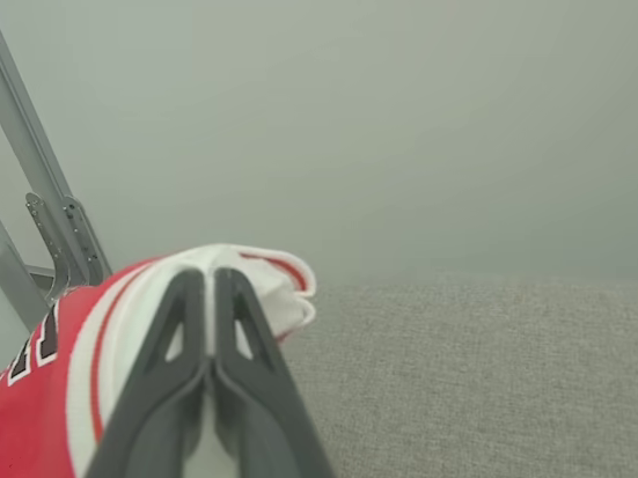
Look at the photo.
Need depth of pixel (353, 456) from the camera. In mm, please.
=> 247 mm, roughly.
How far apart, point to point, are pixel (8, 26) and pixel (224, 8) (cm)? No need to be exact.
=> My estimate is 29 cm.
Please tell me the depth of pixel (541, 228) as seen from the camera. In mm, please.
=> 607 mm.
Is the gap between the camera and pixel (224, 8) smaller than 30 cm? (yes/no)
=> No.
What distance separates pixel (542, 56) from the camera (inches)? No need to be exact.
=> The depth is 20 in.
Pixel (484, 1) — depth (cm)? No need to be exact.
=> About 50 cm.
